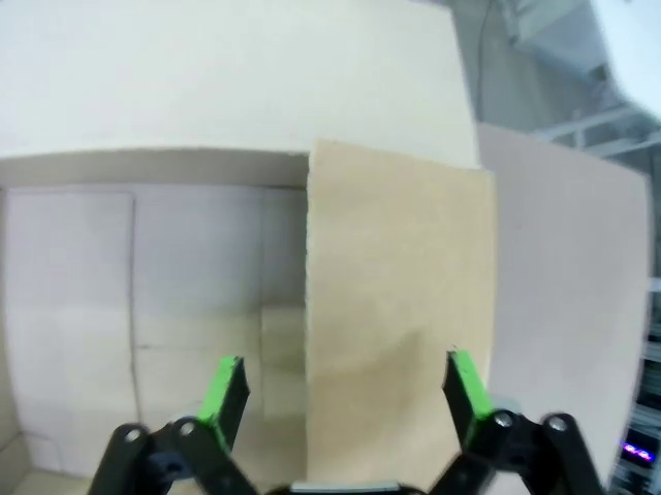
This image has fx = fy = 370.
How far off is the point at x=192, y=344 from whoever took this picture in cm? Just the number.
Answer: 26.3
I'm trying to figure out if the point at x=626, y=149 or the point at x=123, y=316 is closer to the camera. Which?
Answer: point at x=123, y=316
Depth reading at the point at x=444, y=143 in cm? Just the number.
Answer: 20.8
If I'm looking through this camera, how far away is the point at x=461, y=41 in cm? Just the number.
Answer: 132.0
From where this photo was taken, how far away is the point at x=18, y=233 in cm? Just the number.
Answer: 22.6
Taking 49 centimeters as the threshold, is the point at x=34, y=377 beyond it from the camera? (yes/no)
Answer: no
